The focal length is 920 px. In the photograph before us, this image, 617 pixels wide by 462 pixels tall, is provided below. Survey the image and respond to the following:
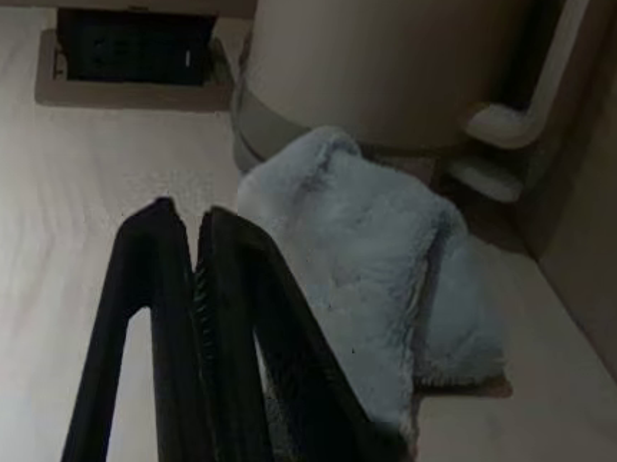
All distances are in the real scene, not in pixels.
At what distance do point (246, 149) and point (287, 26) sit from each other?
3.29 inches

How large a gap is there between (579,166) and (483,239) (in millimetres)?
68

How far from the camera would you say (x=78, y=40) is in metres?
0.637

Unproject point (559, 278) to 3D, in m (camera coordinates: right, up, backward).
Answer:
(0.121, -0.024, -0.497)

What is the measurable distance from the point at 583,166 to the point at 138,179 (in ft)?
0.765

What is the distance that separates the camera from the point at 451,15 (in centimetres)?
46.8

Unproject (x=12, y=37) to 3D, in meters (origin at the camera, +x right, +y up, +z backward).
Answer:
(-0.222, 0.145, -0.672)

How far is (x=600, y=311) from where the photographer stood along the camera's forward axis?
463 mm

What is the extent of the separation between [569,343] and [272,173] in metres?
0.168

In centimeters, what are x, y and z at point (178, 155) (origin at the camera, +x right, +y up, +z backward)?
(-8.1, 4.6, -56.2)

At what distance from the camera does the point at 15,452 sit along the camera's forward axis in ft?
1.120

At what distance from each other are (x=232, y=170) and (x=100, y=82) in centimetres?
13.9

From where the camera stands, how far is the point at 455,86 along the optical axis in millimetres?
487

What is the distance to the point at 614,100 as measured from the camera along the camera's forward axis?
0.455 metres

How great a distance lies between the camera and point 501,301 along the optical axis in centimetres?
48.7

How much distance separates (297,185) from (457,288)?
8.1 centimetres

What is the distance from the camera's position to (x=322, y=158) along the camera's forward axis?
42.3 cm

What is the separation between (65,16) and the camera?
633mm
